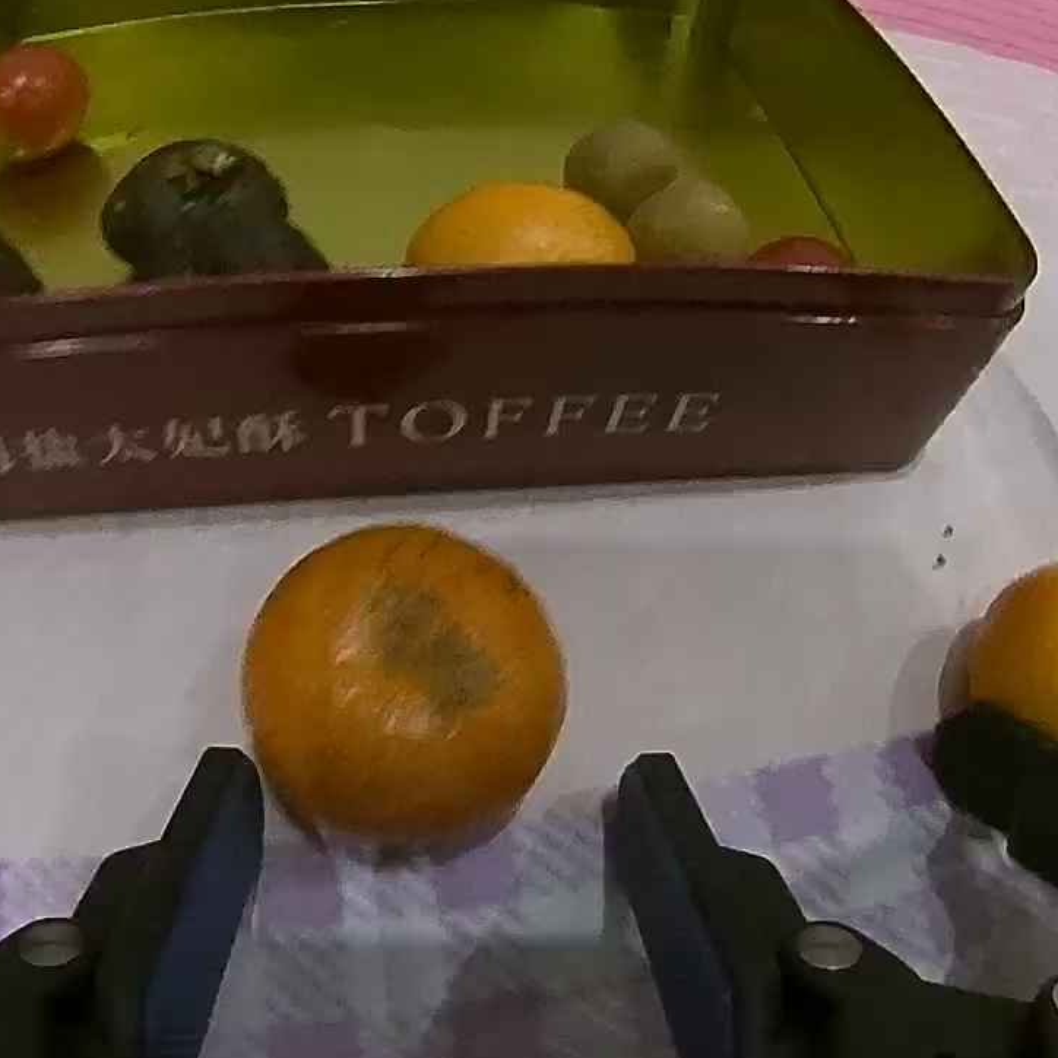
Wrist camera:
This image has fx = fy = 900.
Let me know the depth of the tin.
5 inches
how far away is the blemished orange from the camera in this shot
4 inches
